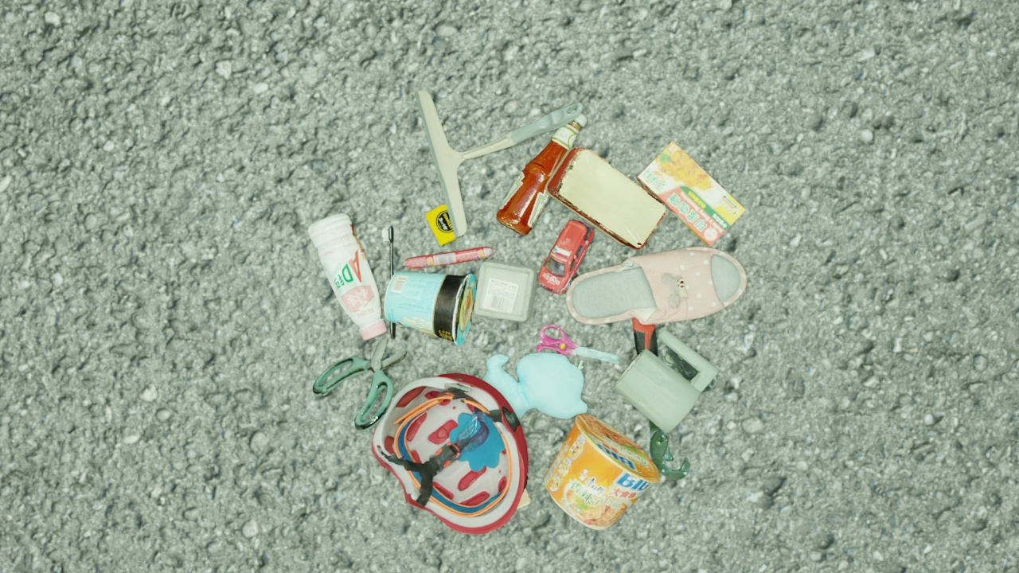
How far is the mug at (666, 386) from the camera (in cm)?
108.8
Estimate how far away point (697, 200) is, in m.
1.113
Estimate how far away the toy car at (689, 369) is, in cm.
112.4
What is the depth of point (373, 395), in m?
1.101
